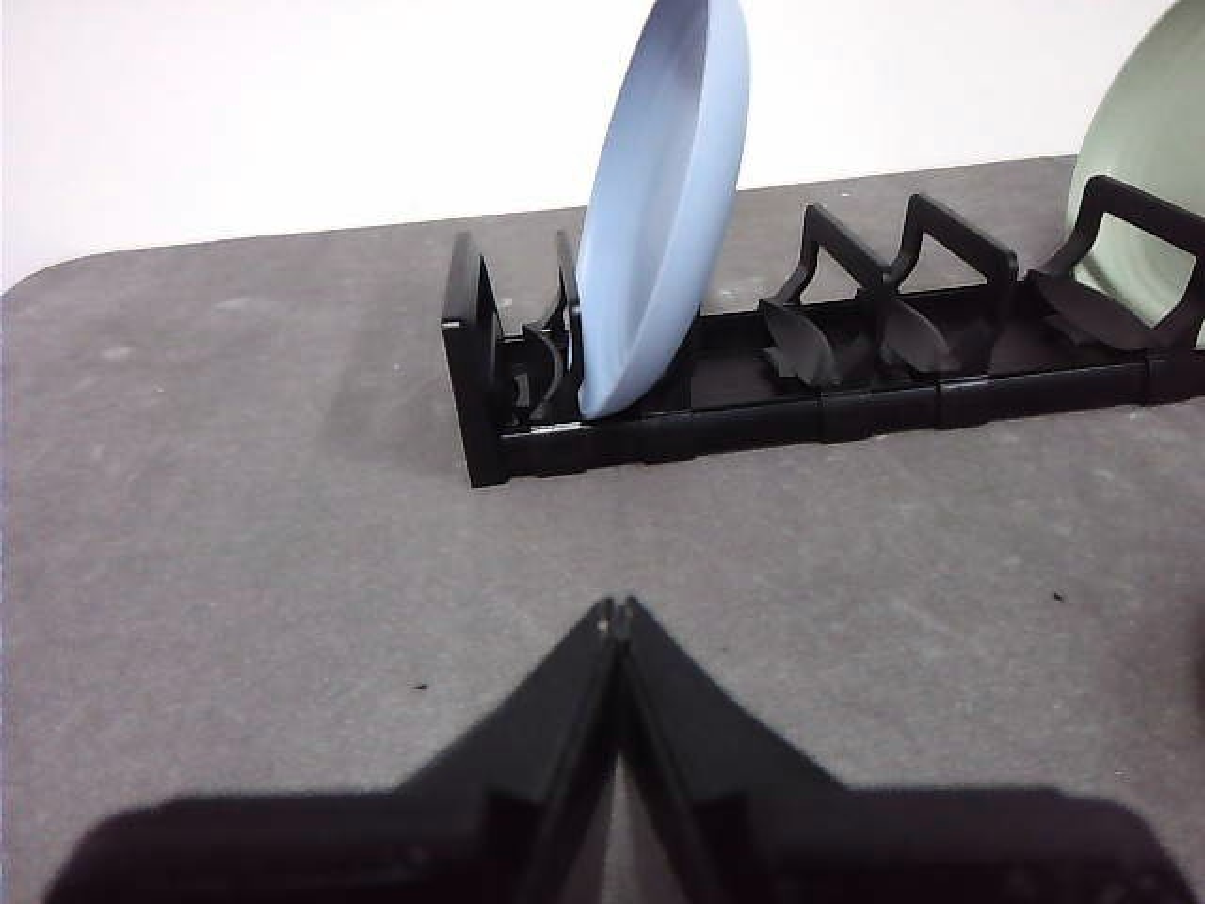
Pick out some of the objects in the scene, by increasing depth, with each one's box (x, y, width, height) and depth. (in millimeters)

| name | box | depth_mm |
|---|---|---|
| black dish rack | [442, 177, 763, 309] | 432 |
| light blue plate | [576, 0, 173, 418] | 441 |
| light green plate | [1068, 0, 137, 324] | 458 |

